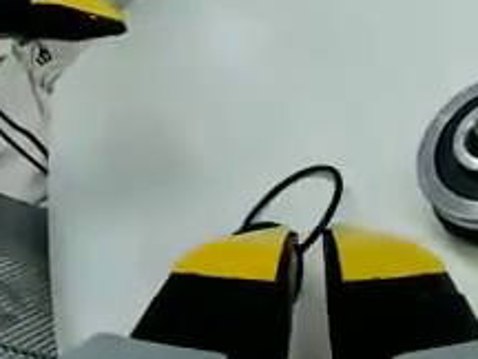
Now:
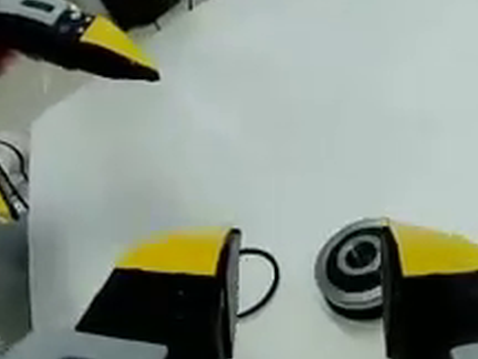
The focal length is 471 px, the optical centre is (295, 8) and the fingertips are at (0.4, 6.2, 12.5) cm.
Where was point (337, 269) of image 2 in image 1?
[453, 159]
